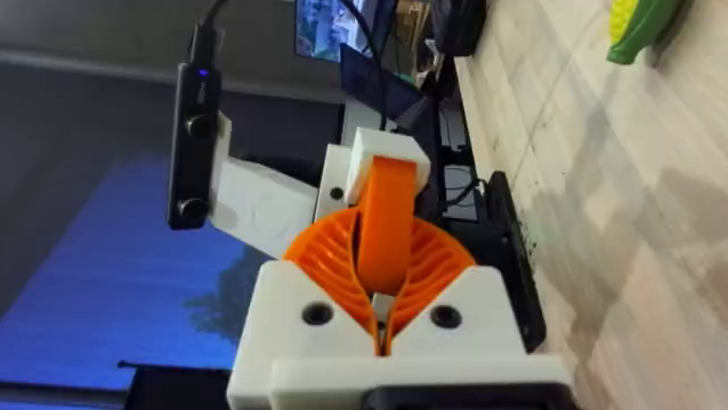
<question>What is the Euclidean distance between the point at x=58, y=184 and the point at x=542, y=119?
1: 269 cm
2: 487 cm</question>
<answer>1</answer>
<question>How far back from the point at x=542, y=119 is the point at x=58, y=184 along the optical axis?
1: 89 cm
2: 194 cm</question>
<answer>2</answer>
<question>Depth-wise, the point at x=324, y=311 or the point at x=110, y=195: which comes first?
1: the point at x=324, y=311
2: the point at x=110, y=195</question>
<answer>1</answer>
